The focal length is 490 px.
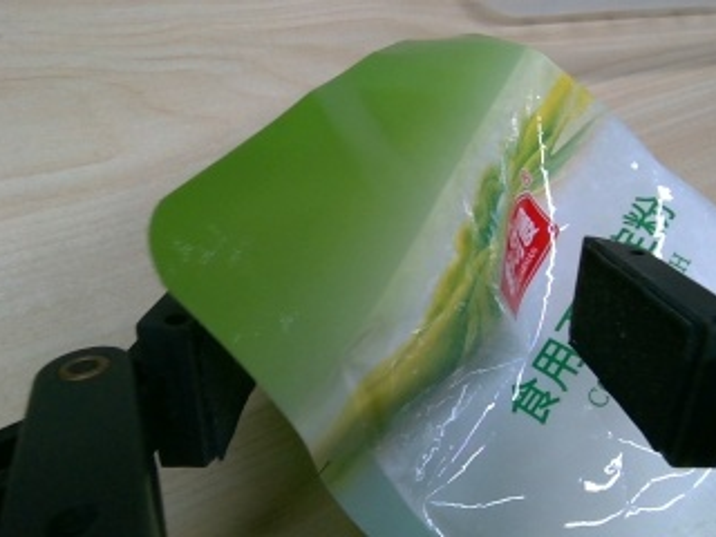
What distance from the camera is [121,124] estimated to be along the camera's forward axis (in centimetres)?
14.0

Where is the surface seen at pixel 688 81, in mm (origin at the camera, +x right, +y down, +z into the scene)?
(156, -89, 219)

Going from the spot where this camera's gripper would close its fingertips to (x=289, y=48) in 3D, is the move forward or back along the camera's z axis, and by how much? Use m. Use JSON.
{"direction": "forward", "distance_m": 0.054}

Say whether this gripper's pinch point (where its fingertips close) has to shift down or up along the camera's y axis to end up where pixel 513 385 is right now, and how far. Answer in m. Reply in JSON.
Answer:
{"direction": "down", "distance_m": 0.027}

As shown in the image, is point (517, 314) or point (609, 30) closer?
point (517, 314)

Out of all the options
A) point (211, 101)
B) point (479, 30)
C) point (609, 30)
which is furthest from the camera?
point (609, 30)

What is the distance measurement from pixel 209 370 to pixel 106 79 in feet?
0.355

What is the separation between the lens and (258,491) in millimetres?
116

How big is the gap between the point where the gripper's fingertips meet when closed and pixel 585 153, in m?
0.069

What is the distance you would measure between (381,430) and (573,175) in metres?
0.095

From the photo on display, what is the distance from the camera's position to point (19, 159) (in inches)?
5.10

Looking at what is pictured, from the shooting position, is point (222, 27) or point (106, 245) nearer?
point (106, 245)

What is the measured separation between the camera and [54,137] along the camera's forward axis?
13.4cm

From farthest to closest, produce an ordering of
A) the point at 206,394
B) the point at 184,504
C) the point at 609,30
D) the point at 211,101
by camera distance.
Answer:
1. the point at 609,30
2. the point at 211,101
3. the point at 184,504
4. the point at 206,394

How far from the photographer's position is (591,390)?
11.6 cm

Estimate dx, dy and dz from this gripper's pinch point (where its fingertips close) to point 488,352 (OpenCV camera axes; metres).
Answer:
(0.014, 0.018, 0.003)

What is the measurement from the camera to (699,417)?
0.233 ft

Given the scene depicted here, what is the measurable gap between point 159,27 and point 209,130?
3.9 centimetres

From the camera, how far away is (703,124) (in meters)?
0.211

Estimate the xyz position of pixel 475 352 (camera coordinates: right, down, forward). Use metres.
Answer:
(0.027, 0.019, 0.109)

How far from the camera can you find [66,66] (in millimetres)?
142

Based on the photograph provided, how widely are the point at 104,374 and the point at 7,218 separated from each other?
0.079 meters

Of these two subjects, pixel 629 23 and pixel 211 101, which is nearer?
pixel 211 101

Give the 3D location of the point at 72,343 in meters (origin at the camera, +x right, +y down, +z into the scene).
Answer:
(-0.067, 0.018, 0.118)

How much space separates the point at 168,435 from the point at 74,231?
2.88 inches

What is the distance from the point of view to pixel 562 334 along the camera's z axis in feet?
0.399

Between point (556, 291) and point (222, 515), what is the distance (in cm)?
9.8
